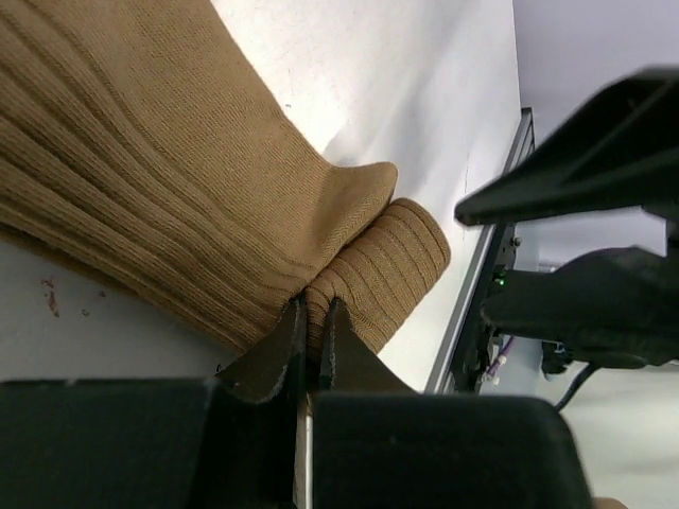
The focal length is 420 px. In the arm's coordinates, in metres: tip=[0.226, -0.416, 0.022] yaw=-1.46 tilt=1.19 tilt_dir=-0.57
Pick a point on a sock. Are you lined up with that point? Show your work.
Sock: pixel (149, 159)
Where the gripper would land if lowered straight down: (299, 303)
Offset right in the picture ≈ -0.062 m
Offset up in the picture ≈ 0.044 m
Picture right, in the arm's axes = (cos(yaw), sin(yaw)) = (cos(-1.46), sin(-1.46)) = (0.111, -0.994)
Picture up, in the arm's axes = (-sin(yaw), cos(yaw)) = (0.994, 0.111)
Move = offset right * picture right + offset up * picture up = -0.062 * (0.111, -0.994) + 0.044 * (0.994, 0.111) = (0.037, 0.067) m
Goal = tip + move = (0.226, -0.416) + (0.037, 0.067) = (0.263, -0.349) m
Length of the move = sqrt(0.037^2 + 0.067^2) = 0.077 m
Lined up (within 0.02 m)? 0.077 >= 0.02, so no
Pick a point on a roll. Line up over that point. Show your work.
Roll: pixel (387, 270)
Where the gripper would land if lowered straight down: (299, 303)
Offset right in the picture ≈ 0.019 m
Offset up in the picture ≈ 0.012 m
Picture right, in the arm's axes = (cos(yaw), sin(yaw)) = (cos(-1.46), sin(-1.46)) = (0.111, -0.994)
Picture up, in the arm's axes = (-sin(yaw), cos(yaw)) = (0.994, 0.111)
Move = offset right * picture right + offset up * picture up = 0.019 * (0.111, -0.994) + 0.012 * (0.994, 0.111) = (0.014, -0.018) m
Goal = tip + move = (0.226, -0.416) + (0.014, -0.018) = (0.240, -0.434) m
Length of the move = sqrt(0.014^2 + (-0.018)^2) = 0.023 m
Lined up before moving (within 0.02 m)? 0.023 >= 0.02, so no
